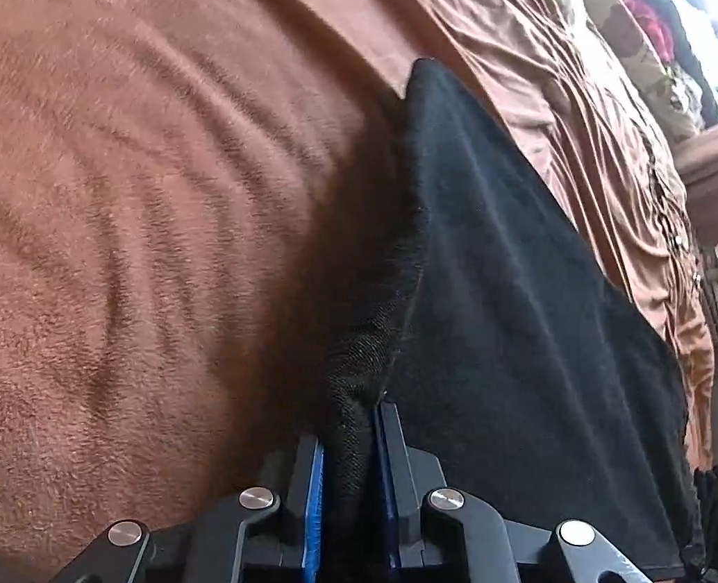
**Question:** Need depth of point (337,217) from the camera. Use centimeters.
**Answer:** 20.5 centimeters

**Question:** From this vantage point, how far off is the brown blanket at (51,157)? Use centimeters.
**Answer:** 12.4 centimeters

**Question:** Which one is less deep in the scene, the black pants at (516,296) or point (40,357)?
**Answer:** point (40,357)

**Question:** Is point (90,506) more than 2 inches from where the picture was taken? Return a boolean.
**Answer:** true

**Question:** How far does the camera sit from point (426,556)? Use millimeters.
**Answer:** 66 millimeters

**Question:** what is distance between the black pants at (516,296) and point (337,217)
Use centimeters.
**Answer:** 10.0 centimeters

